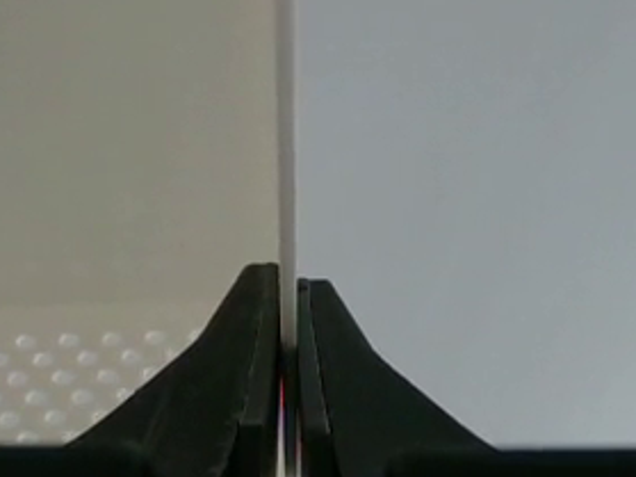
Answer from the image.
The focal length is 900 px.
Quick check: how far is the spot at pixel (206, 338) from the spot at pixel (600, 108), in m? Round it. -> Around 0.56 m
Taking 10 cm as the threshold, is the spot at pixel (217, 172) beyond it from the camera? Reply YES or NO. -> YES
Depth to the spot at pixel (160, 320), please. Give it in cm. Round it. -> Around 25 cm
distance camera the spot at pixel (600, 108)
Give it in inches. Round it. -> Around 24 in
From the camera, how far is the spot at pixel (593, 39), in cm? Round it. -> Around 59 cm
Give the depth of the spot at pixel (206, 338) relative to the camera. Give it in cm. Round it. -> Around 11 cm
